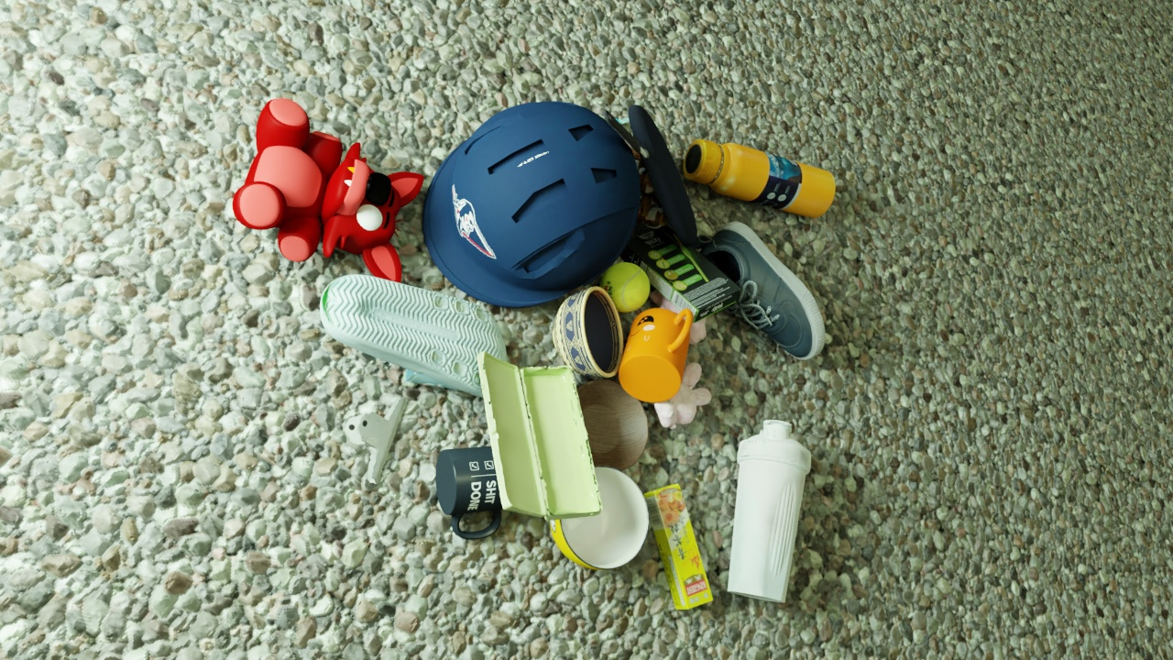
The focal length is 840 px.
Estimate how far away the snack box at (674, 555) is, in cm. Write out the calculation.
Opposite edges: (660, 487), (695, 607)
Actual span across the line of sight ≈ 15.4 cm
Span in pixels = sqrt((695 - 660)^2 + (607 - 487)^2) = 125 px
Depth = focal length * actual span / span in pixels = 840 * 15.4 / 125 = 103.5 cm
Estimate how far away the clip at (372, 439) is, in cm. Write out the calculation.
Opposite edges: (400, 396), (368, 482)
Actual span across the line of sight ≈ 10.1 cm
Span in pixels = sqrt((400 - 368)^2 + (482 - 396)^2) = 92 px
Depth = focal length * actual span / span in pixels = 840 * 10.1 / 92 = 92.2 cm
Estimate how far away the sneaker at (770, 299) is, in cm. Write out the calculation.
Opposite edges: (712, 237), (821, 351)
Actual span across the line of sight ≈ 22.1 cm
Span in pixels = sqrt((821 - 712)^2 + (351 - 237)^2) = 158 px
Depth = focal length * actual span / span in pixels = 840 * 22.1 / 158 = 117.5 cm
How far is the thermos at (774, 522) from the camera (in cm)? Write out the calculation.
Opposite edges: (781, 420), (748, 597)
Actual span across the line of sight ≈ 23.2 cm
Span in pixels = sqrt((781 - 748)^2 + (597 - 420)^2) = 180 px
Depth = focal length * actual span / span in pixels = 840 * 23.2 / 180 = 108.3 cm
